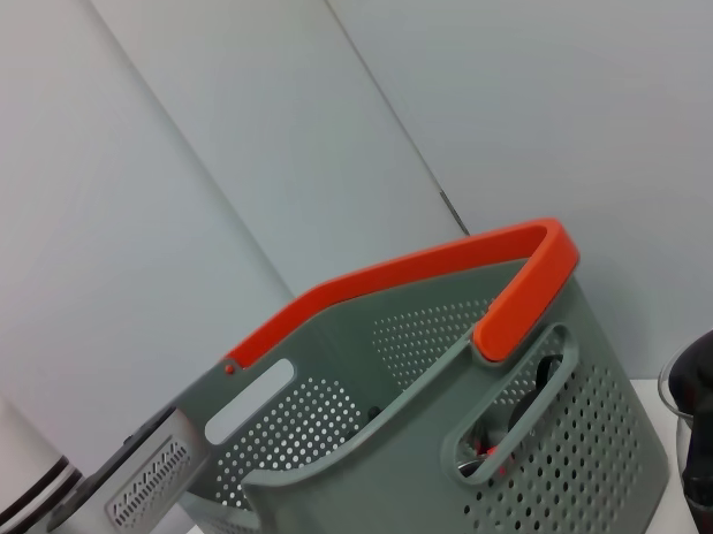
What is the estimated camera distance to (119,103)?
2.832 feet

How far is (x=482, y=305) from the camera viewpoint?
54.8 centimetres

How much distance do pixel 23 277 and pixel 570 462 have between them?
651 mm

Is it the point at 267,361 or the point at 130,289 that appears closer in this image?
the point at 267,361

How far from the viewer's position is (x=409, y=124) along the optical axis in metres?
0.592

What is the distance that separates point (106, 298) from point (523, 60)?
58.7 centimetres

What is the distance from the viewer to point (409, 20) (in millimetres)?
523

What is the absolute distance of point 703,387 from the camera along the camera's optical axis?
1.150 feet

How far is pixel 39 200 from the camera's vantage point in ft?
2.682

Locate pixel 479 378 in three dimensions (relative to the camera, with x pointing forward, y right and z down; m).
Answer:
(0.368, 0.065, 0.059)

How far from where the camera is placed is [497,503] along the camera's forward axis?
14.72 inches

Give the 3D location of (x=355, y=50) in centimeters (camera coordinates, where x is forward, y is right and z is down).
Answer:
(58.4, -0.1, -18.0)

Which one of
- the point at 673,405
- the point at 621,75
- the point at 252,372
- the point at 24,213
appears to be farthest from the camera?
the point at 24,213

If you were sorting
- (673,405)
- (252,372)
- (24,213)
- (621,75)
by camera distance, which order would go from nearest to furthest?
(673,405) → (621,75) → (252,372) → (24,213)

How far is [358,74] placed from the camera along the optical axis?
59.8 centimetres

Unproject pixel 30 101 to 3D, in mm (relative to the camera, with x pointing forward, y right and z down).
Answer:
(816, -376, -191)

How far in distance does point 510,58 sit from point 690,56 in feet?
0.393

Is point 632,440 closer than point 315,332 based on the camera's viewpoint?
Yes

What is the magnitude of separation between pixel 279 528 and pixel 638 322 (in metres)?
0.323

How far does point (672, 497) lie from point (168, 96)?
683 mm

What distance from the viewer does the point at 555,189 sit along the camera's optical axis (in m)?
0.523

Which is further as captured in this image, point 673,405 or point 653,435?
point 653,435

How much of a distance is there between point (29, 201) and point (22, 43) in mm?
182
